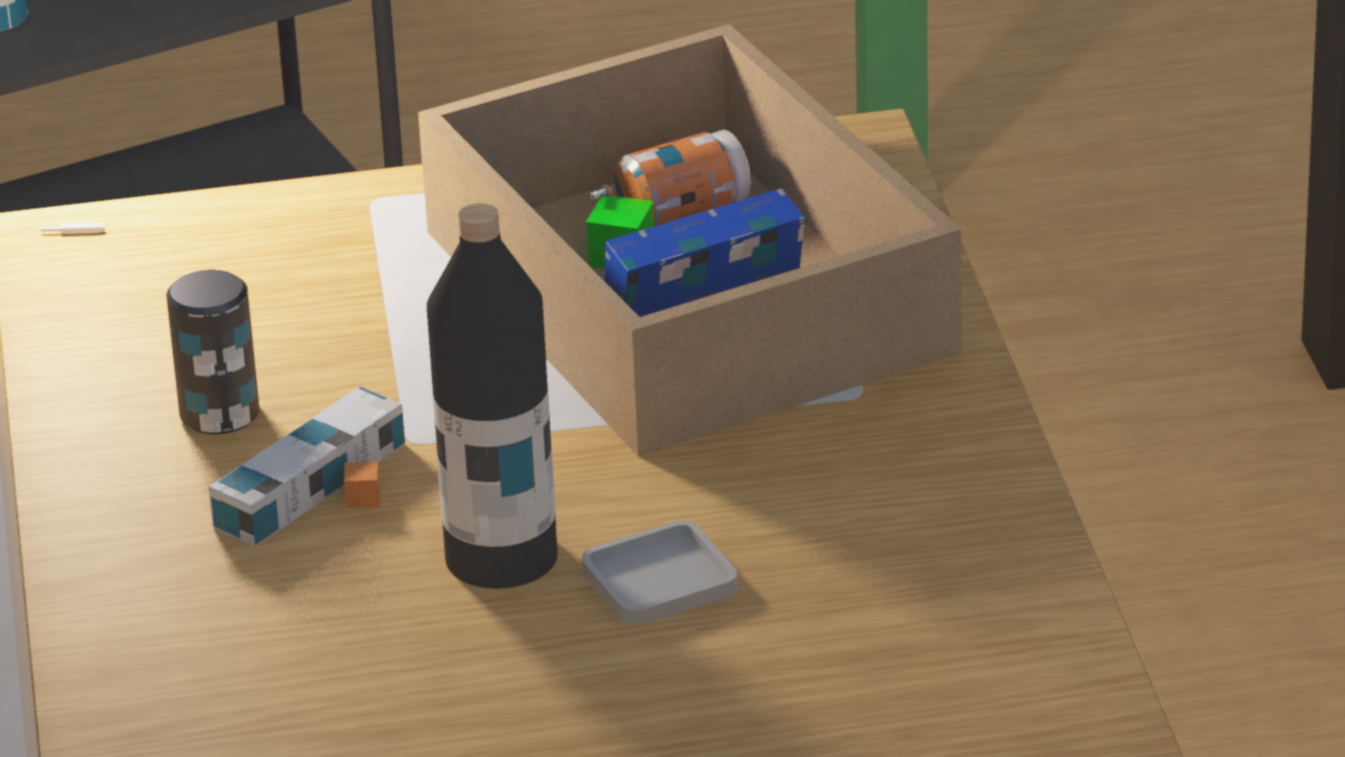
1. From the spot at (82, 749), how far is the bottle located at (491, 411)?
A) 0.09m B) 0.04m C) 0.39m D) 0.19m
C
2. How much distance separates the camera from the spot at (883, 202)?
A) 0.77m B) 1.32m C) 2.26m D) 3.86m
D
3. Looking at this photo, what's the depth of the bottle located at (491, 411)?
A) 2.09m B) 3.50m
B
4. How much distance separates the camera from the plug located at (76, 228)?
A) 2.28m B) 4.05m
B
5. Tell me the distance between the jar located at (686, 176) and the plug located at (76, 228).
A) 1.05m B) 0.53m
B
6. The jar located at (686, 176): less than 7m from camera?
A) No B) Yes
B
